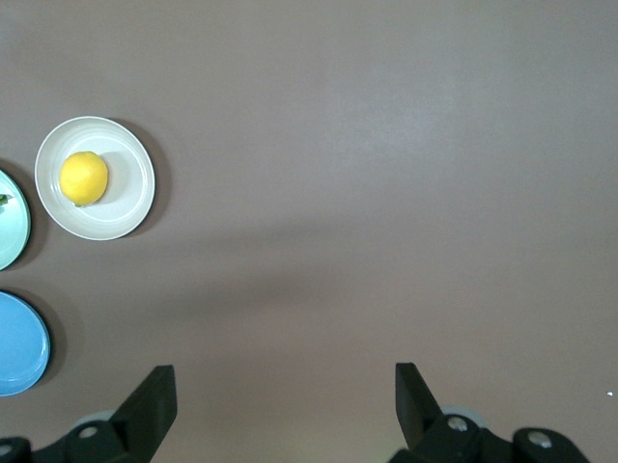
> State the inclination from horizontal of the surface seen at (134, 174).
4°.
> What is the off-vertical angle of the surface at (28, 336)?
87°.
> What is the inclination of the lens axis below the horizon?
81°.
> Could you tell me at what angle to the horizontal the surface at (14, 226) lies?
10°.
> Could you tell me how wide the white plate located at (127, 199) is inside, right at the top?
18.4 cm.
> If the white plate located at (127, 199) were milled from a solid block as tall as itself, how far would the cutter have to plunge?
1.8 cm.
